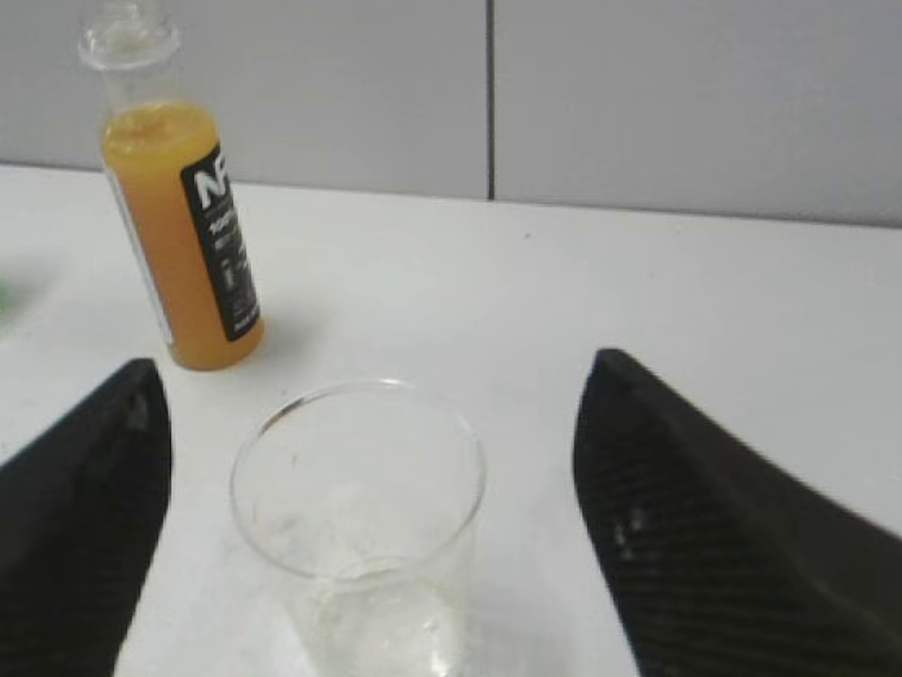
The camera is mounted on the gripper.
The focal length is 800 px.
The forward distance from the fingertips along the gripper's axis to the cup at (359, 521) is 14 cm.
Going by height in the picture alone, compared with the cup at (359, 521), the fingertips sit higher.
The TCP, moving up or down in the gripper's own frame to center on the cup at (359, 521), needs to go 15 cm down.
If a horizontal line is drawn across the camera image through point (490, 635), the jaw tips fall above it.
